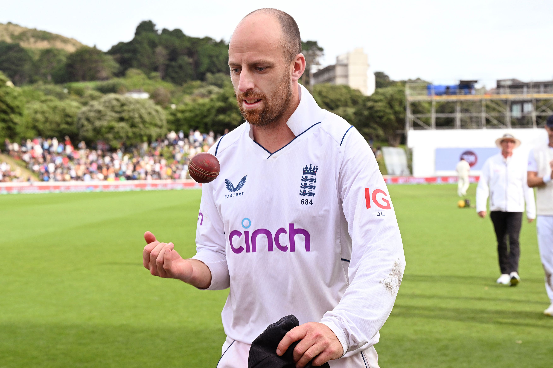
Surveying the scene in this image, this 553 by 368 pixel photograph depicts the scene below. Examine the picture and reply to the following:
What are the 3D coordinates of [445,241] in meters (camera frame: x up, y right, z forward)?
(-1.37, 4.01, 13.32)

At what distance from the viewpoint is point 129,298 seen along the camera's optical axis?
834 centimetres

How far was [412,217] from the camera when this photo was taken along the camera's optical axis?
60.7ft

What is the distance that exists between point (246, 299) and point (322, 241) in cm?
45

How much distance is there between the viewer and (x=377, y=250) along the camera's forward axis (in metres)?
2.01

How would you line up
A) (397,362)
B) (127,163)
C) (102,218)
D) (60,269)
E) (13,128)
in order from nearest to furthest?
(397,362) < (60,269) < (102,218) < (127,163) < (13,128)

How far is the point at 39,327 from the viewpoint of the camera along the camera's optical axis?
6.90 m

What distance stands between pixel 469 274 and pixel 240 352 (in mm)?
8035

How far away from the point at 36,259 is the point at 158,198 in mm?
18644

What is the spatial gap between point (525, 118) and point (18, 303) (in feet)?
189

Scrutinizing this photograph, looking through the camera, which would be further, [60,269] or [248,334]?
[60,269]

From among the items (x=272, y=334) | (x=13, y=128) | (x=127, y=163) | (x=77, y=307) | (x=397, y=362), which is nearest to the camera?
(x=272, y=334)

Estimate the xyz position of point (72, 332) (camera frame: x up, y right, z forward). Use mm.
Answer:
(-1772, -2428, 6660)

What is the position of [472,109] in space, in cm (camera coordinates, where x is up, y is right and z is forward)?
(804, 2117, 6059)

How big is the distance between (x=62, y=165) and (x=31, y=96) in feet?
118

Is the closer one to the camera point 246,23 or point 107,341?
point 246,23

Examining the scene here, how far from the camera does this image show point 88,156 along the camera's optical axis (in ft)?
164

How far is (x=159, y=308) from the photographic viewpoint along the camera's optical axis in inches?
306

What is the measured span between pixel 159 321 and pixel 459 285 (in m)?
4.72

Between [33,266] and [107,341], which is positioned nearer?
[107,341]

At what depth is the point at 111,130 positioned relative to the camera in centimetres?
5856

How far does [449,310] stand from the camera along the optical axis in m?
7.47

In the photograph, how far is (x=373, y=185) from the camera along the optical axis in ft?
7.07
